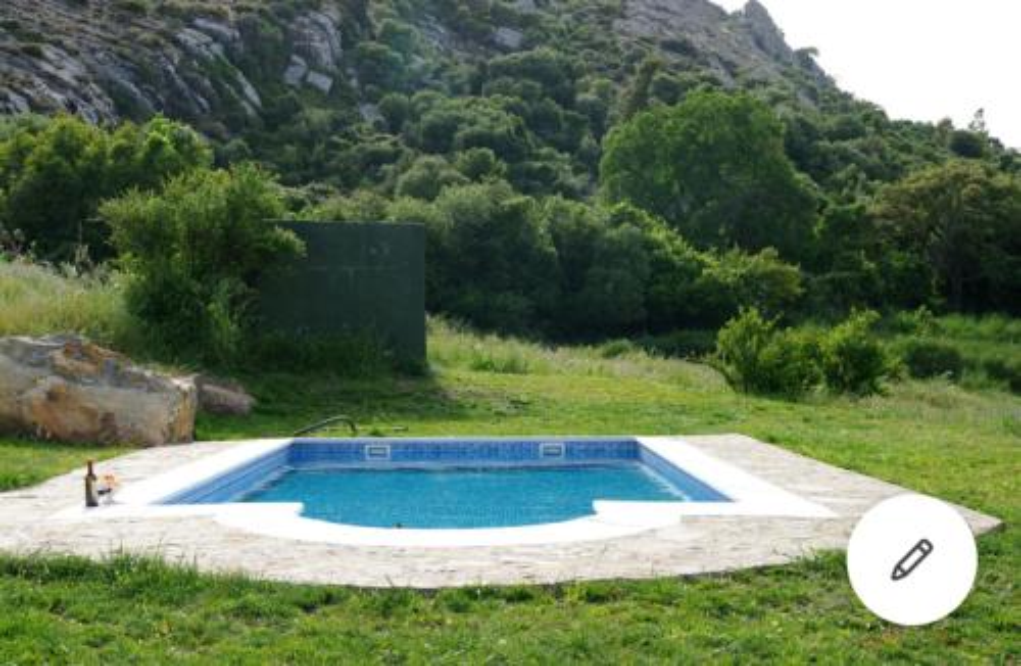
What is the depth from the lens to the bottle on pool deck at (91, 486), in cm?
610.5
